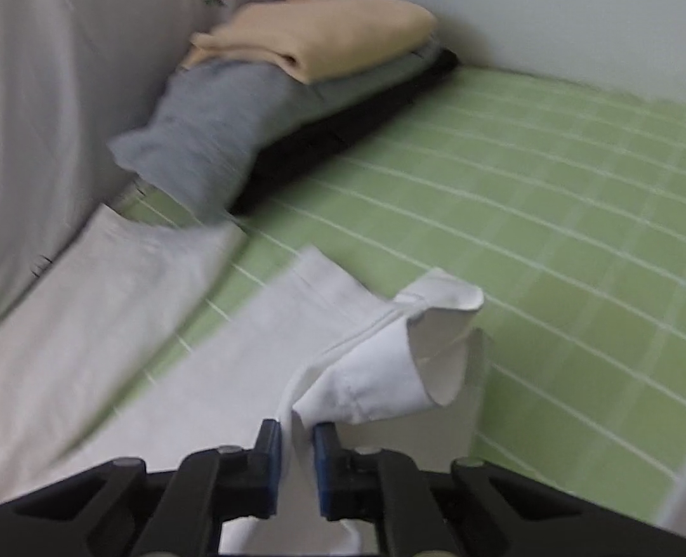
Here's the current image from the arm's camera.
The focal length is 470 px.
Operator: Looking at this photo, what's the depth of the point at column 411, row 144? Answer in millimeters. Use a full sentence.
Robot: The image puts the point at column 411, row 144 at a depth of 426 millimetres.
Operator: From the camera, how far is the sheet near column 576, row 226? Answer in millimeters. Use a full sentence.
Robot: The sheet near column 576, row 226 has a depth from the camera of 294 millimetres.
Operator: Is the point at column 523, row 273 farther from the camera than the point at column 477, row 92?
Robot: no
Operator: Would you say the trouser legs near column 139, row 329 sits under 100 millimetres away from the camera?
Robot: no
